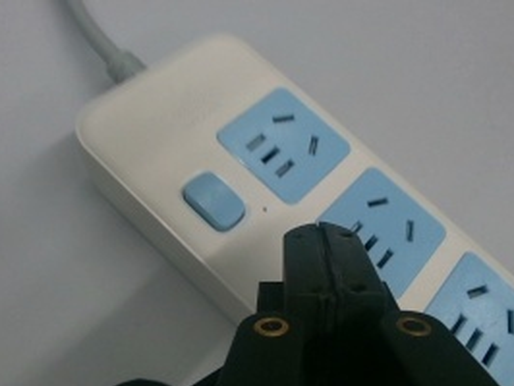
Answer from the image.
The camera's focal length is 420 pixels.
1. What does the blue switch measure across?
about 1.2 centimetres
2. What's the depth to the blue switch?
about 12.3 centimetres
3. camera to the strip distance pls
about 13.0 centimetres
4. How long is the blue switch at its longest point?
about 1.8 centimetres
